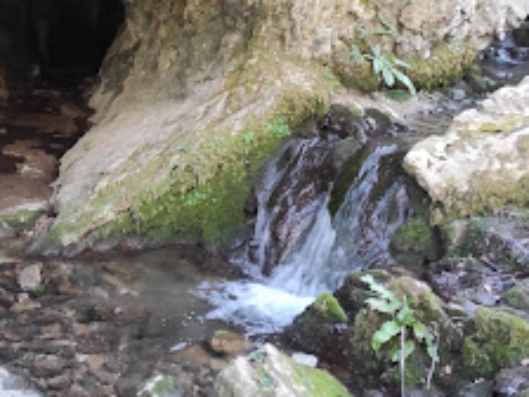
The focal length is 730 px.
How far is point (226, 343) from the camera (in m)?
4.824
